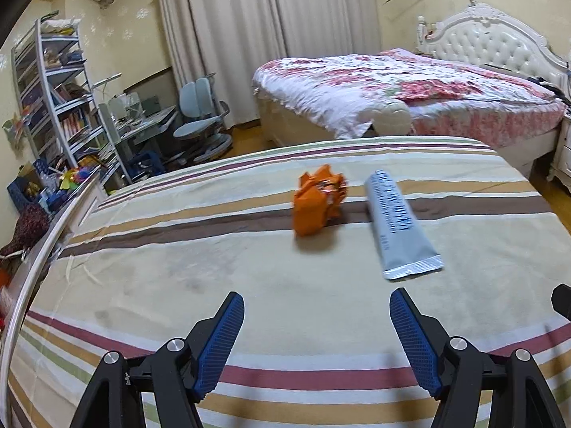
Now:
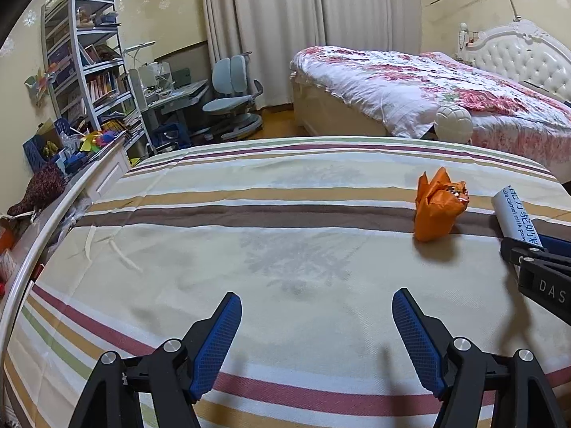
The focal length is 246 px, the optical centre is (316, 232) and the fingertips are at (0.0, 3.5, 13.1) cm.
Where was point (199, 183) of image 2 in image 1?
[146, 210]
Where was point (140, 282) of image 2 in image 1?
[101, 293]
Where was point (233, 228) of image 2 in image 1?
[162, 244]
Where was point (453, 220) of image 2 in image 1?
[321, 212]
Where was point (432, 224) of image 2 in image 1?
[301, 218]
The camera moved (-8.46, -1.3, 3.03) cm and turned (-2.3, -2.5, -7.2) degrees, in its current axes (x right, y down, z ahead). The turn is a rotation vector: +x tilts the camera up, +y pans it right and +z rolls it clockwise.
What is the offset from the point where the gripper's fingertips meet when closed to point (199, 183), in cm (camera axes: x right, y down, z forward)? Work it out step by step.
In image 1: (146, 210)
Lens distortion: too large to triangulate
Depth: about 27.9 cm
Right of the camera: about -14.7 cm
Down from the camera: about -6.2 cm
From the fingertips = (right, down, depth) - fingertips = (-14.7, -6.2, 27.9) - (0.0, 3.5, 13.1) = (-14.7, -9.7, 14.8) cm
Between the fingers? no
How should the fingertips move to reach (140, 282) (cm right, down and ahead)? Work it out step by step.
In image 1: (101, 293)
Lens distortion: too large to triangulate
Depth: about 16.9 cm
Right of the camera: about -15.2 cm
Down from the camera: about 4.3 cm
From the fingertips = (right, down, depth) - fingertips = (-15.2, 4.3, 16.9) - (0.0, 3.5, 13.1) = (-15.2, 0.8, 3.8) cm
Between the fingers? no
